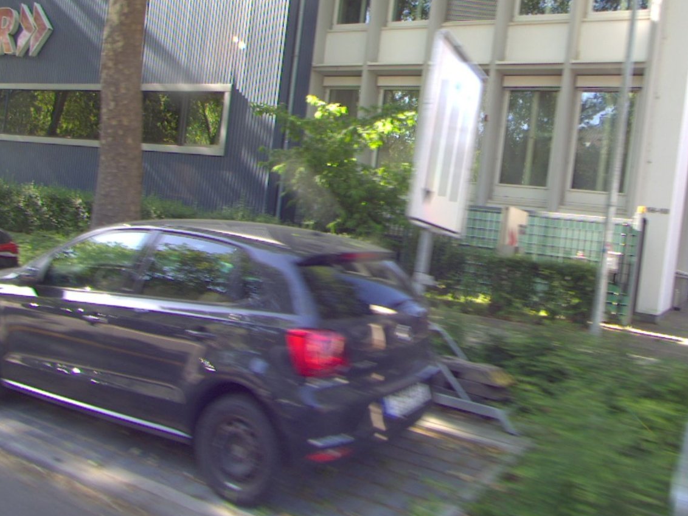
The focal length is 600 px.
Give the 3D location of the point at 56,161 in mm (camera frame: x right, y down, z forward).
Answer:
(-9244, -3045, 21467)

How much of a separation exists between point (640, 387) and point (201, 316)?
3.18 metres

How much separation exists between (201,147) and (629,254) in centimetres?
1215

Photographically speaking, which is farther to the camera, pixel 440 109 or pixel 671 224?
pixel 671 224

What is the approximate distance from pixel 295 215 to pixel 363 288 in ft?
45.4

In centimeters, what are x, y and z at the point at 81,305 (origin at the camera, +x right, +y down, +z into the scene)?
(-160, 29, 404)

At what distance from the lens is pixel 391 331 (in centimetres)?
355

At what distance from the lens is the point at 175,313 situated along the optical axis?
12.0 feet

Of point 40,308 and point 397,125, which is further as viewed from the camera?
point 397,125

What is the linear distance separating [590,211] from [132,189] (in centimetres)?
960

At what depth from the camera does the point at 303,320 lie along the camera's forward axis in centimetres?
323

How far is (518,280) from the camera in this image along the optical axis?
32.4 feet

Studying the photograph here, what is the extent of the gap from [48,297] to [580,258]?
32.7 ft

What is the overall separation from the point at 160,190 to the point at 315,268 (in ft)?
53.3

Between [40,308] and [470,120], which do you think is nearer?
[40,308]

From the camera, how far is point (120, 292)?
4021 millimetres

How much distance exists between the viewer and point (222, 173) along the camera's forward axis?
17432 mm

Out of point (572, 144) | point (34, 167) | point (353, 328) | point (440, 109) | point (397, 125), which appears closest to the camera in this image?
point (353, 328)

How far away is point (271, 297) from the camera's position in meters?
3.39

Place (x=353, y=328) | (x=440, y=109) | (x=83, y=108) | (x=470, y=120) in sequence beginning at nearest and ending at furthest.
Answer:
(x=353, y=328), (x=440, y=109), (x=470, y=120), (x=83, y=108)

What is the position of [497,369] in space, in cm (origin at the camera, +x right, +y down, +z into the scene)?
(165, 116, 631)

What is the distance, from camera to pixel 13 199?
17385 millimetres

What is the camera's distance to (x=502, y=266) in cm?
1001
